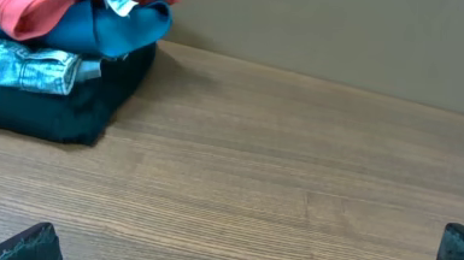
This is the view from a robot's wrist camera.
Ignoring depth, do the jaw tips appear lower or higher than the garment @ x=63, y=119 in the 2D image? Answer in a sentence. In the 2D image, the jaw tips appear lower than the garment @ x=63, y=119.
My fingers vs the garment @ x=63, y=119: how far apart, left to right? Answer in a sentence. Measured sideways from the fingers, the position of the garment @ x=63, y=119 is 17.2 cm to the left.
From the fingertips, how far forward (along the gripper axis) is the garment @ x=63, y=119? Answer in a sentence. Looking down the gripper's axis, the fingertips are behind the garment @ x=63, y=119 by 24.1 cm.
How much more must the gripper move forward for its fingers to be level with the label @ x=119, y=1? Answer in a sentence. The gripper's remaining advance to be level with the label @ x=119, y=1 is 33.1 cm.
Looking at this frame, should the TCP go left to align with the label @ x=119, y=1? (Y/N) Y.
